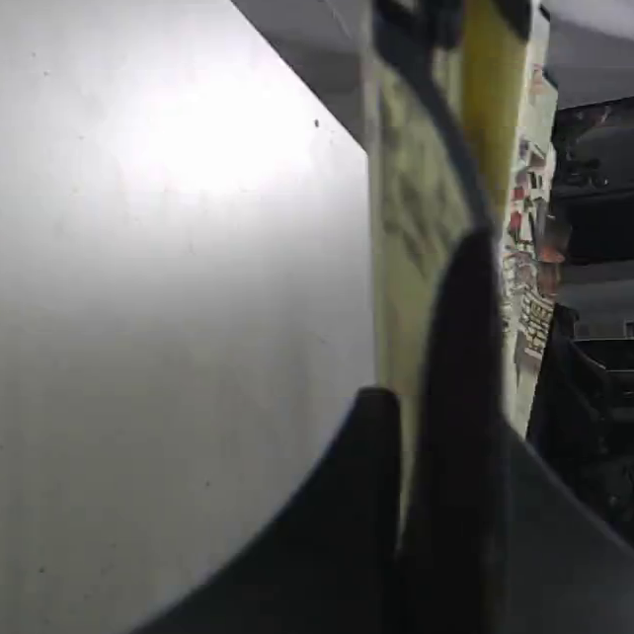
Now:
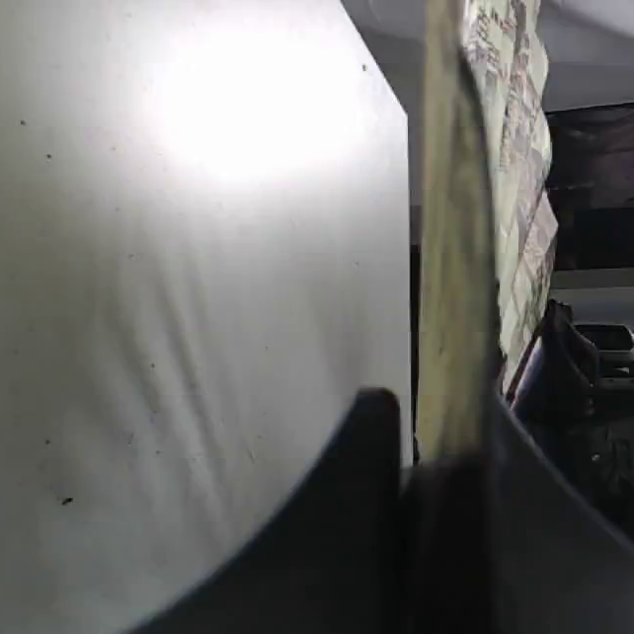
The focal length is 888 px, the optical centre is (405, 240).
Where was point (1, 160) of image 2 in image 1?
out of view
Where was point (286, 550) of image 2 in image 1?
on the gripper
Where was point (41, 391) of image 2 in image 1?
out of view
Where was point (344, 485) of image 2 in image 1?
on the gripper
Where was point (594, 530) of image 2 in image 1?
on the gripper
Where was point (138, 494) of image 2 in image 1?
out of view
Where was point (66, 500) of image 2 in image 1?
out of view
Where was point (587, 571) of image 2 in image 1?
on the gripper
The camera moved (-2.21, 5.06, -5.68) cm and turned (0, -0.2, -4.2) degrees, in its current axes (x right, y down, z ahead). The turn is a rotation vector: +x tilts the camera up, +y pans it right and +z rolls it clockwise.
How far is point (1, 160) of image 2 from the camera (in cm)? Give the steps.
Same point in image 1: out of view, so can't triangulate
Estimated depth ≈ 24.3 cm
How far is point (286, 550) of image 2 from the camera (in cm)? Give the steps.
Same point in image 1: it moves with the camera, so can't triangulate
Estimated depth ≈ 7.7 cm
